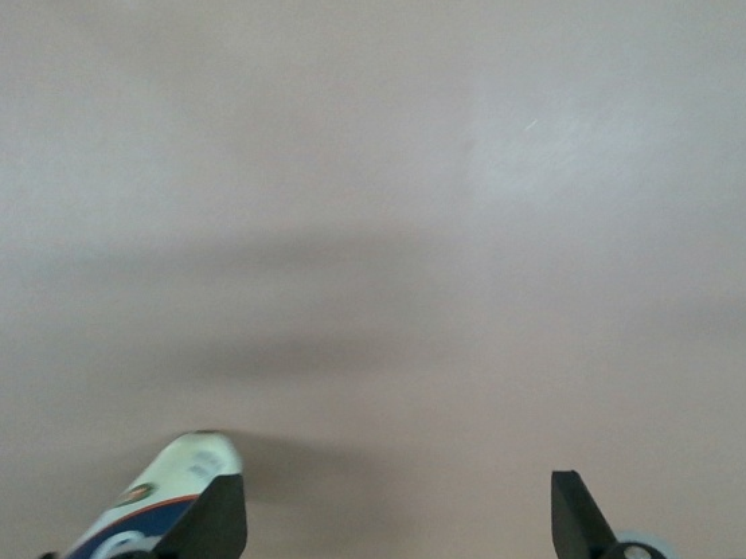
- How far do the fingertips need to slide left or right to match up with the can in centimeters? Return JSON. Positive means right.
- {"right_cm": -18.8}
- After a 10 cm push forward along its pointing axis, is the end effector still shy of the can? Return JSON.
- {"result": true}
